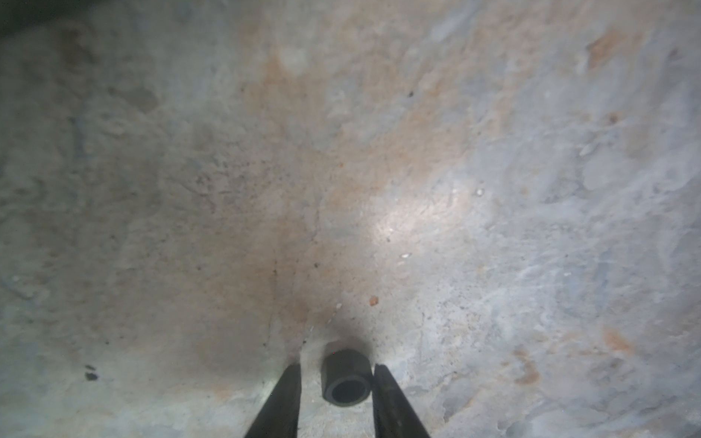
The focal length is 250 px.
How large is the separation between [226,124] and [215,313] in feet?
0.178

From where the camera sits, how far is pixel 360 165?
0.224 feet

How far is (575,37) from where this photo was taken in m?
0.066

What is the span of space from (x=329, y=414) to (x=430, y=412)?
1.96 inches

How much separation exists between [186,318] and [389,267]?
0.067m

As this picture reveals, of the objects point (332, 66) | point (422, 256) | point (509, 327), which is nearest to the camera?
point (332, 66)

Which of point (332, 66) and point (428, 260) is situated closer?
point (332, 66)

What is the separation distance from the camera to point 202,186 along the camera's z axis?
63 millimetres

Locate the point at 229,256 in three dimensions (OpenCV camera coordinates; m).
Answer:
(-0.036, 0.010, 0.071)

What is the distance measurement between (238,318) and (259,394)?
0.038 m

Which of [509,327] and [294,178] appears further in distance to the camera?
[509,327]

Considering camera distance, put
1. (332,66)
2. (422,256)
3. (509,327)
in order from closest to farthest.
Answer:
1. (332,66)
2. (422,256)
3. (509,327)

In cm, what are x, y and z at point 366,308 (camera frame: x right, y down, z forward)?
(0.5, 3.0, 8.7)

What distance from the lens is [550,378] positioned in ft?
0.404

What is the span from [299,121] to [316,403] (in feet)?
0.341

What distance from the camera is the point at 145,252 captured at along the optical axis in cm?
6.6

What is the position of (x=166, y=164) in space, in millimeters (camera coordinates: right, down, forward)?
(-45, -12, 59)

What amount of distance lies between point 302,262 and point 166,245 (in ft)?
0.124

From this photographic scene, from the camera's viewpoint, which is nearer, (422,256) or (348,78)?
(348,78)

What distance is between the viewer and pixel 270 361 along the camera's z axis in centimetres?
8.8

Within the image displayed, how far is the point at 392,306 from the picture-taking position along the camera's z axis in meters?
0.089

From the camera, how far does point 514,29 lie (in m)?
0.063

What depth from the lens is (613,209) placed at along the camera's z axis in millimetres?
89
